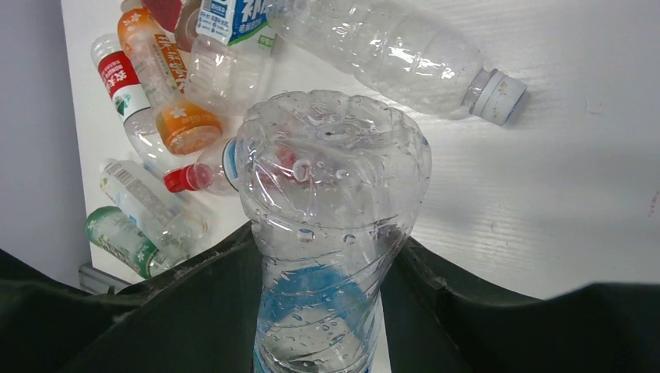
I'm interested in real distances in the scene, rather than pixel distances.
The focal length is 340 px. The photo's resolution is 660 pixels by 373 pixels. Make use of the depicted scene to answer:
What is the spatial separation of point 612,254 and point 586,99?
106 mm

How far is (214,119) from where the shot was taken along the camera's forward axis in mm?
387

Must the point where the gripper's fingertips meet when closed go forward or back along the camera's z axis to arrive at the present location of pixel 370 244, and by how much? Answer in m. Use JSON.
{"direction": "back", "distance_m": 0.033}

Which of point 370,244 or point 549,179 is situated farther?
point 549,179

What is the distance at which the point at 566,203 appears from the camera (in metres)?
0.235

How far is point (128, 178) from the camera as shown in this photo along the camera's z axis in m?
0.451

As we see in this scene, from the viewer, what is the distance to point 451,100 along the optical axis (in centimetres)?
26.6

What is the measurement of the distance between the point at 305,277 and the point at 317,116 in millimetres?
61

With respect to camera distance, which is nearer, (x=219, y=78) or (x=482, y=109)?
(x=482, y=109)

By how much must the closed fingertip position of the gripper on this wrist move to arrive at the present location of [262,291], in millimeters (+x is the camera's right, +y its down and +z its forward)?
(-22, 22, -21)

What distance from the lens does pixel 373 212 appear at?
118mm

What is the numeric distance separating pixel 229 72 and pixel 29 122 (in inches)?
20.66

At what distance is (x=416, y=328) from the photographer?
84 mm

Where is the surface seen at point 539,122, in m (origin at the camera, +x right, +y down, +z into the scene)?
(0.151, -0.045, 0.237)

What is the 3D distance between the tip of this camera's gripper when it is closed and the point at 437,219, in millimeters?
166

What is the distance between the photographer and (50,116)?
2.040ft

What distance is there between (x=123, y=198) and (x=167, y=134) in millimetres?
142

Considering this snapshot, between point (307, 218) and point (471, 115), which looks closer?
point (307, 218)

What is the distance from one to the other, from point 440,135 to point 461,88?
0.039 metres

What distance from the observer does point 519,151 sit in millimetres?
246

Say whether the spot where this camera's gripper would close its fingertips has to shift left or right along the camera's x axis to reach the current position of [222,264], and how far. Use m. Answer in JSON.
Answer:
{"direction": "left", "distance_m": 0.026}

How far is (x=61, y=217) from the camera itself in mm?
657

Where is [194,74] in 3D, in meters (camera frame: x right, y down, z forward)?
(-0.132, -0.111, 0.333)

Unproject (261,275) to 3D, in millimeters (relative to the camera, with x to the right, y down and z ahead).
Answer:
(-25, 35, 129)

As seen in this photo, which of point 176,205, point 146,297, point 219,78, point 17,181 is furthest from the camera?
point 17,181

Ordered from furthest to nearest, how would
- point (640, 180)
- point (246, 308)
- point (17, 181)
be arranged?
1. point (17, 181)
2. point (640, 180)
3. point (246, 308)

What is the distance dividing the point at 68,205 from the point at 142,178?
34.3 centimetres
